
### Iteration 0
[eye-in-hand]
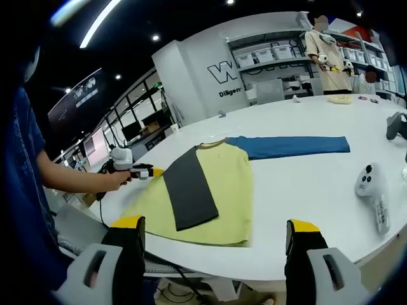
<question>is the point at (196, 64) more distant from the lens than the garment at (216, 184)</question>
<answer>Yes.</answer>

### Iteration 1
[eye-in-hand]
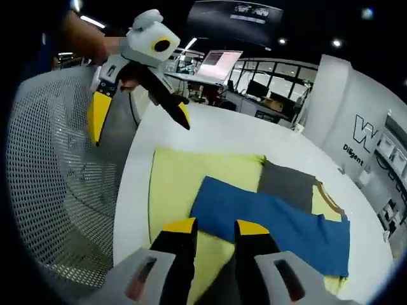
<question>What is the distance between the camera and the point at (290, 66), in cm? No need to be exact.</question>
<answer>284 centimeters.</answer>
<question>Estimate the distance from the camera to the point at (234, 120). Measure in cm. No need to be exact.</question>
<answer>57 centimeters.</answer>
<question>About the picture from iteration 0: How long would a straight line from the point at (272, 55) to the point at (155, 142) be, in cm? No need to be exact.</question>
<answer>269 centimeters.</answer>
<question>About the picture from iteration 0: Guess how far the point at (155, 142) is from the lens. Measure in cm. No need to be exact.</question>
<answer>252 centimeters.</answer>
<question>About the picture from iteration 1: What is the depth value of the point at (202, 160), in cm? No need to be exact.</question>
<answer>24 centimeters.</answer>
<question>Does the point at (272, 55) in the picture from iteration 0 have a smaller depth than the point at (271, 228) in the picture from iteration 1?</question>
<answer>No.</answer>
